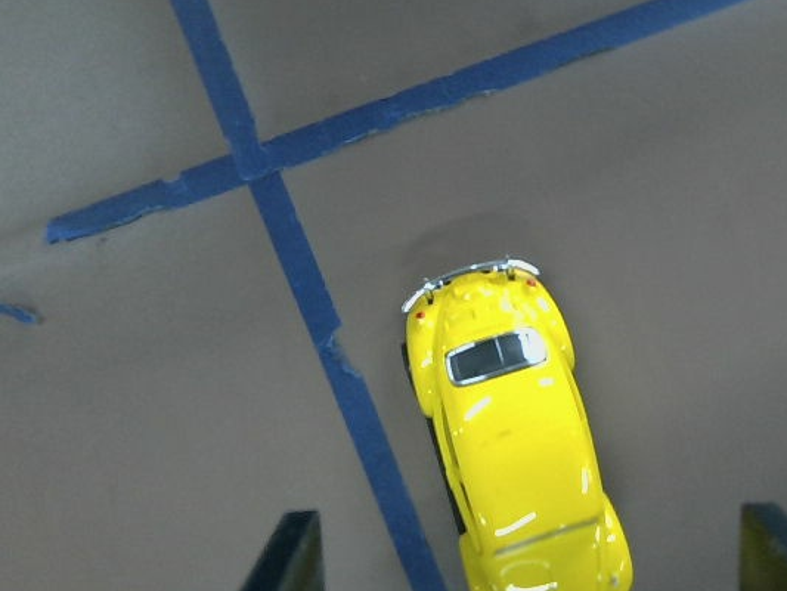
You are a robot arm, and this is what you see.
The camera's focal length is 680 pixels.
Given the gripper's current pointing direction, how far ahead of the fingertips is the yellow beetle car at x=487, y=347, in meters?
about 0.03 m

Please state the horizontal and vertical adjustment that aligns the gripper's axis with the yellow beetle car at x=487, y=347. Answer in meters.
0.01 m to the left; 0.04 m up

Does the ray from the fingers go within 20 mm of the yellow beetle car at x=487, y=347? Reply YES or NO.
NO

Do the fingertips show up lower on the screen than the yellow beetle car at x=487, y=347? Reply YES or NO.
YES

